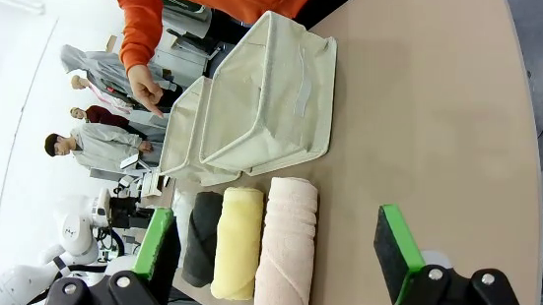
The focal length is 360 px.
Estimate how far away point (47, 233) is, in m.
3.968
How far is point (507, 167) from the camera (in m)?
0.298
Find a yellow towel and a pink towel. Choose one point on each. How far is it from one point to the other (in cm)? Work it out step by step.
Yellow towel: pixel (242, 203), depth ~ 63.9 cm
Pink towel: pixel (285, 272), depth ~ 46.1 cm
Difference in the image plane ~ 9.6 cm
Depth difference = 63.9 - 46.1 = 17.8 cm
Straight-line distance = sqrt(difference in the image plane**2 + depth difference**2) = sqrt(9.6**2 + 17.8**2) = 20.2 cm
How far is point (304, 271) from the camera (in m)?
0.476
